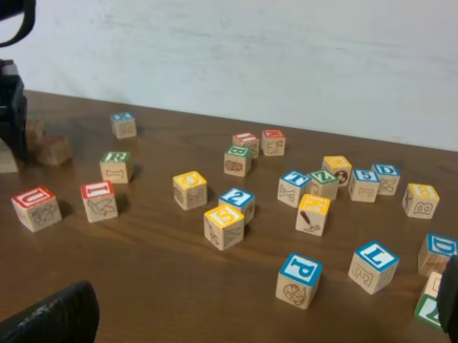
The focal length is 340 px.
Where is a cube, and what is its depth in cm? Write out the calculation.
Position in the image: (298, 279)
Endpoints: (288, 302), (307, 258)
Apparent size = √((307 - 288)² + (302 - 258)²) = 48 px
Real size ≈ 4.1 cm
Distance from the camera = focal length · real size / apparent size = 340 · 4.1 / 48 = 29.0 cm
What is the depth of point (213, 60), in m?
0.584
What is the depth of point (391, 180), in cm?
44.0
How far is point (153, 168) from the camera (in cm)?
46.3
